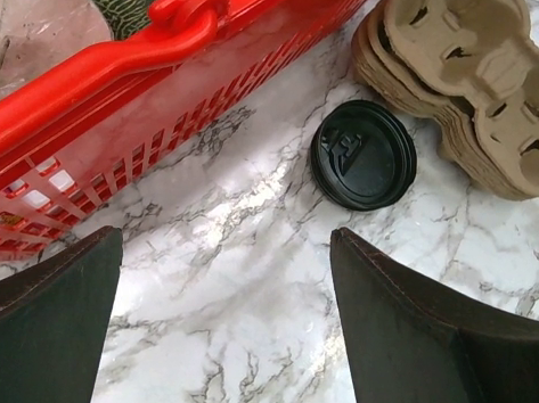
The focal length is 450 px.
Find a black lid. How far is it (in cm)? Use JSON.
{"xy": [362, 158], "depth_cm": 38.2}
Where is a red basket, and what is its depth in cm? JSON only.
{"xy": [31, 165], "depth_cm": 13.6}
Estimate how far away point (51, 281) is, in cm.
9.7
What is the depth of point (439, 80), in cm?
35.2
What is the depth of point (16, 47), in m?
0.177
